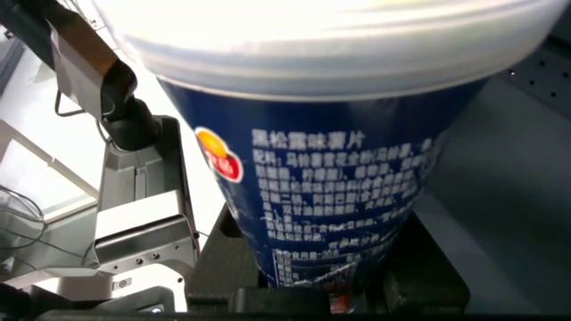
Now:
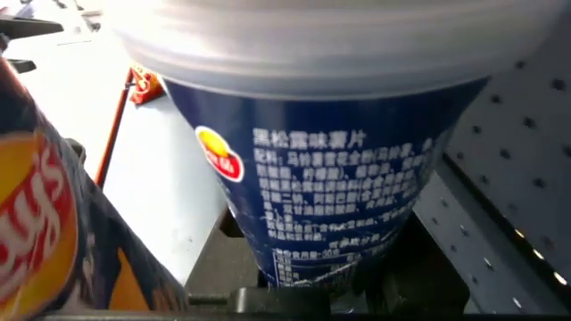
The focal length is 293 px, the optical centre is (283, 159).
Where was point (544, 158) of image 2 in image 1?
out of view
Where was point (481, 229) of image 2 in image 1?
[557, 49]
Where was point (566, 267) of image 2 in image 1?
out of view
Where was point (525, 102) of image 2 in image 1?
out of view
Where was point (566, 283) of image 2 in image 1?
out of view
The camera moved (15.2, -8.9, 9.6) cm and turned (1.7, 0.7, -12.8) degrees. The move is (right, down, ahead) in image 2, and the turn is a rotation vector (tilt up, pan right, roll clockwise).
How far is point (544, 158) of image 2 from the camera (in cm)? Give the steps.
In image 1: out of view, so can't triangulate
Depth by eye ≈ 15.9 cm
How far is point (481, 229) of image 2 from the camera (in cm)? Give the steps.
In image 1: (557, 49)
Lens distortion: small
Corrected for the turn = (557, 49) rotated by (-1.7, -0.7, 12.8) degrees = (565, 121)
Shift in y = 121 - 229 = -108 px
Pixels from centre = 121 - 159 = -38 px
Depth = (focal length * move down - pixels from centre * move ahead) / shift = (293 * (-8.9) - (-38) * 9.6) / (-108) = (-2607.7 - (-364.8)) / (-108) = -2242.9 / (-108) = 20.8 cm
